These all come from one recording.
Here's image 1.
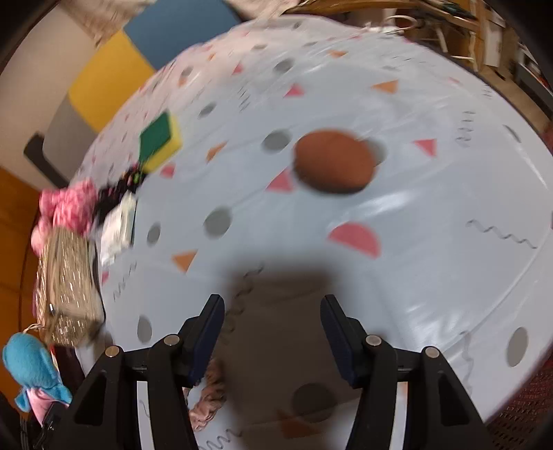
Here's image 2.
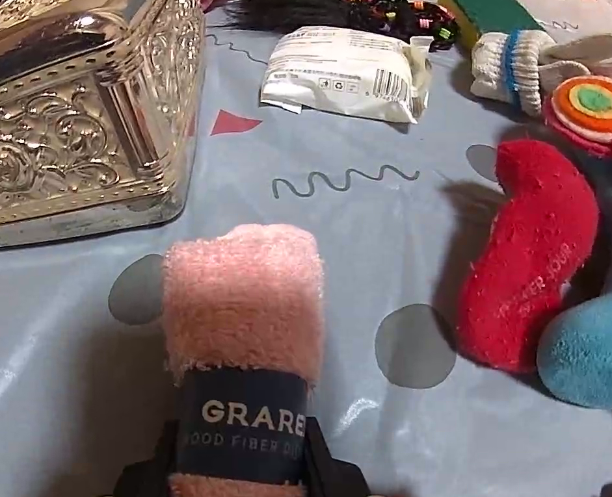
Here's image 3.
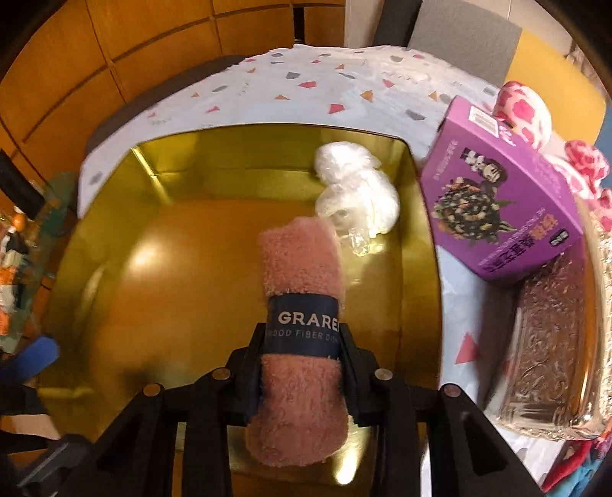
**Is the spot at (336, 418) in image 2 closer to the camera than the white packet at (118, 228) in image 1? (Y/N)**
Y

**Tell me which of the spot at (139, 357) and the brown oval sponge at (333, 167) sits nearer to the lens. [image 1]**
The spot at (139, 357)

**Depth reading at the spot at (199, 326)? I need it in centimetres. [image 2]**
Roughly 9.9 cm

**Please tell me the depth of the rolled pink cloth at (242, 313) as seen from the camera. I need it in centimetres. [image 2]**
Roughly 10.1 cm

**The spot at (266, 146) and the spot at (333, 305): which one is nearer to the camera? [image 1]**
The spot at (333, 305)

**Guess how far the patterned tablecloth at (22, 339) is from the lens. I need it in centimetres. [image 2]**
Roughly 13.2 cm

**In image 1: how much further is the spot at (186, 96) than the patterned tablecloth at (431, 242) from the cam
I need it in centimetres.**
Roughly 19.4 cm

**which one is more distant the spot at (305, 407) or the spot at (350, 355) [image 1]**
The spot at (305, 407)

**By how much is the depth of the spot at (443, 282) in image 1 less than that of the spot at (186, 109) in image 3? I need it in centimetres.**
21.2 cm

